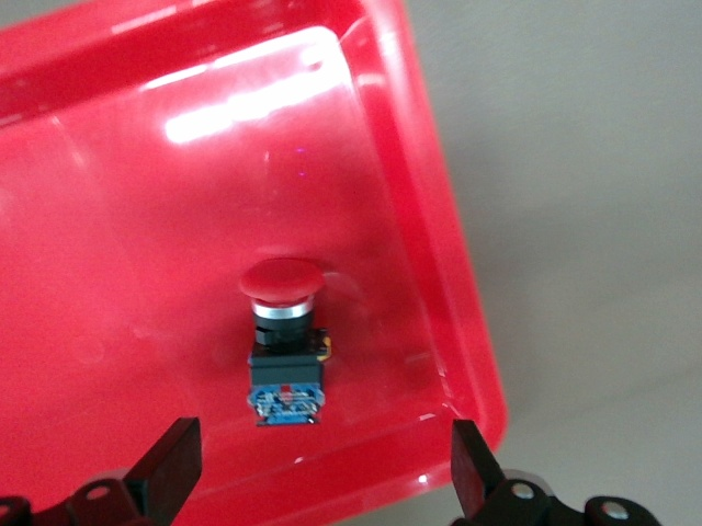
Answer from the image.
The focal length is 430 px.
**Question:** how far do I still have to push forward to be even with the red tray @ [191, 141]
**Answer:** Around 4.1 centimeters forward.

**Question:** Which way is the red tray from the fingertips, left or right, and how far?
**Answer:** 6.5 centimeters left.

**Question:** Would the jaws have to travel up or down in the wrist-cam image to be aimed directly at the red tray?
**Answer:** Direction: up.

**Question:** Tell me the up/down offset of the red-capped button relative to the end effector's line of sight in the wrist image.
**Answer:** 5.2 centimeters up relative to the gripper axis.

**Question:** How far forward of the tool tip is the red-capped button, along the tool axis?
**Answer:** About 4.2 centimeters.

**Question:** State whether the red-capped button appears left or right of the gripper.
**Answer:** I'm going with left.

